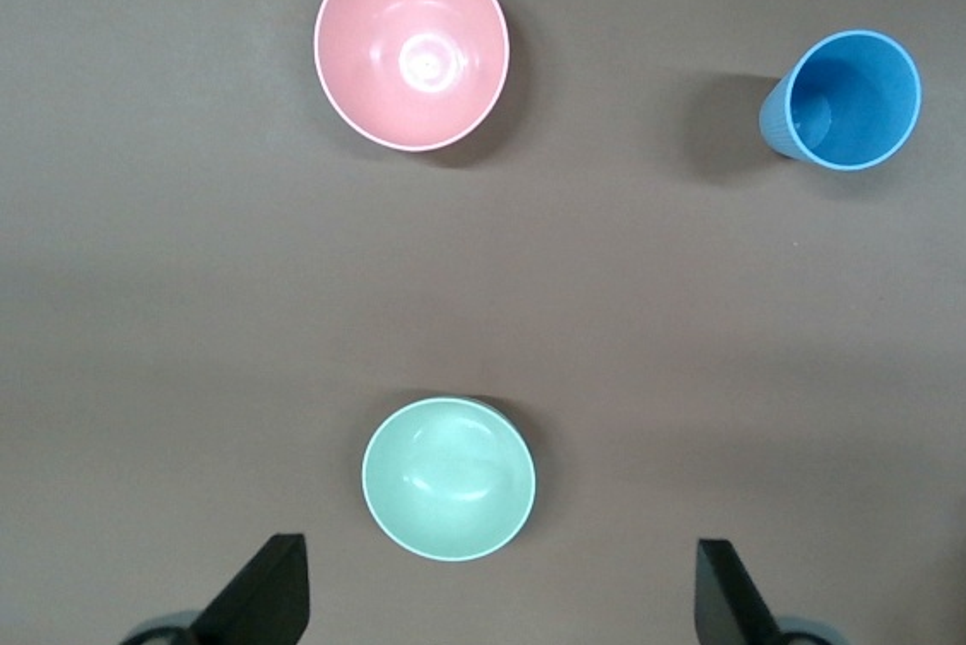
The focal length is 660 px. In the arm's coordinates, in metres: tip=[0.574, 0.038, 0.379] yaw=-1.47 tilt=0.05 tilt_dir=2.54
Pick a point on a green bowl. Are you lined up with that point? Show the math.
Green bowl: at (447, 467)
Going straight down, the gripper lands at: (549, 312)
Gap right in the picture ~ -0.089 m
Gap up in the picture ~ -0.133 m
Picture right, in the arm's axes = (cos(yaw), sin(yaw)) = (cos(-1.47), sin(-1.47)) = (0.101, -0.995)
Picture up, in the arm's axes = (-sin(yaw), cos(yaw)) = (0.995, 0.101)
Move = gap right * picture right + gap up * picture up = -0.089 * (0.101, -0.995) + (-0.133) * (0.995, 0.101) = (-0.141, 0.075) m
New position = tip + move = (0.574, 0.038) + (-0.141, 0.075) = (0.433, 0.113) m
Length of the move = sqrt((-0.141)**2 + 0.075**2) = 0.160 m
Lined up (within 0.02 m)? 0.160 >= 0.02, so no
